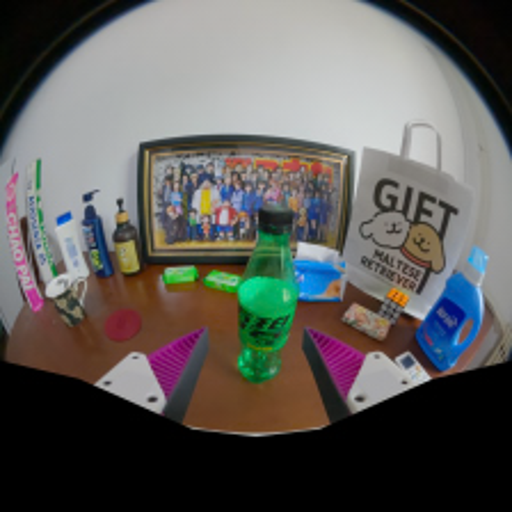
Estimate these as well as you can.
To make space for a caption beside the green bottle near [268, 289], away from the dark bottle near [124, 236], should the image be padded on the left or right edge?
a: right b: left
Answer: a
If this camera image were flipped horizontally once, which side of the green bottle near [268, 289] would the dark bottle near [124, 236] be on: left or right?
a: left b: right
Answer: b
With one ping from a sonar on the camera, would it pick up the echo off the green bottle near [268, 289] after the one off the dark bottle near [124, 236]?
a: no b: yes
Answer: a
